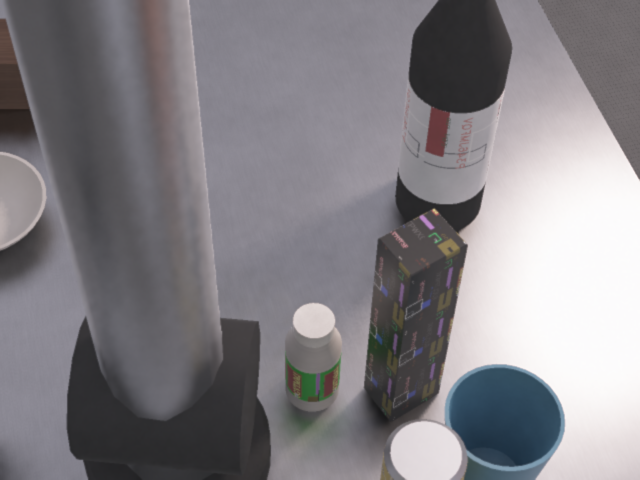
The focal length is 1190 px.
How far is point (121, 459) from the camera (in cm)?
79.0
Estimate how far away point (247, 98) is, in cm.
112.0
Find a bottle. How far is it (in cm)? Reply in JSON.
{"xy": [312, 358], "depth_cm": 86.4}
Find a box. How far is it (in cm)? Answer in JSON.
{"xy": [412, 312], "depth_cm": 80.0}
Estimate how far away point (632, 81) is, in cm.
243.1
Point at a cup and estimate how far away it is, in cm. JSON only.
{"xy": [505, 422], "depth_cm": 87.3}
